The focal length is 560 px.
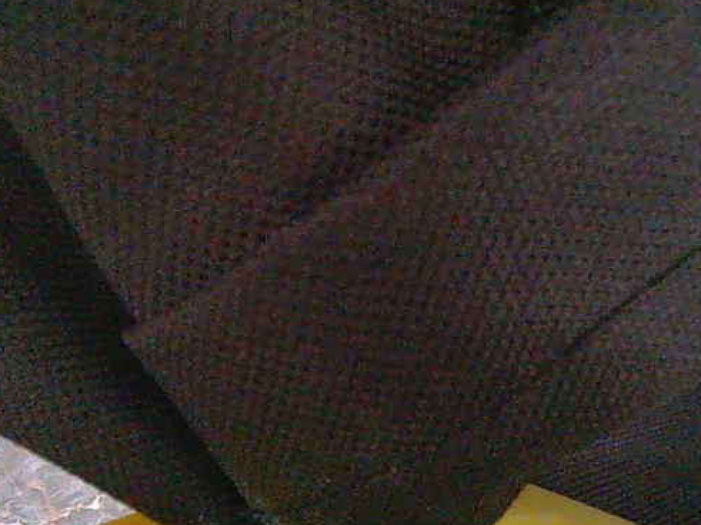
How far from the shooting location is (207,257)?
51 millimetres

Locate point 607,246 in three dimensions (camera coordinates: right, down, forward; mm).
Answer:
(24, -2, 53)

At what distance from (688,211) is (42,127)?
59 millimetres

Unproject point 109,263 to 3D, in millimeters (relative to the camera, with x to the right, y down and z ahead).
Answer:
(-23, 0, 52)

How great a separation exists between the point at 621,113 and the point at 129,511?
18.1 cm

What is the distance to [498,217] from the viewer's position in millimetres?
51

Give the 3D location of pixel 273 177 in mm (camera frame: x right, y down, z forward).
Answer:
(-7, -8, 51)

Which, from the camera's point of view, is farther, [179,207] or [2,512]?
[2,512]

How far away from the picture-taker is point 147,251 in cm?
5.1

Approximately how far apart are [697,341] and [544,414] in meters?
0.016

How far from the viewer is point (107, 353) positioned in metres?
0.055

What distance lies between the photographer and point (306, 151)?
0.051m

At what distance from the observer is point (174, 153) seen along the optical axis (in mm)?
50

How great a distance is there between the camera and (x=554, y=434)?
58 mm

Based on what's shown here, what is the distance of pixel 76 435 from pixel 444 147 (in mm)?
45

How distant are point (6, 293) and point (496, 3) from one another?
53 mm

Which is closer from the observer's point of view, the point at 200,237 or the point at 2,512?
the point at 200,237

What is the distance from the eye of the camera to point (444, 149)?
4.9 centimetres

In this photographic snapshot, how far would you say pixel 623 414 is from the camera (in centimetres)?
5.7
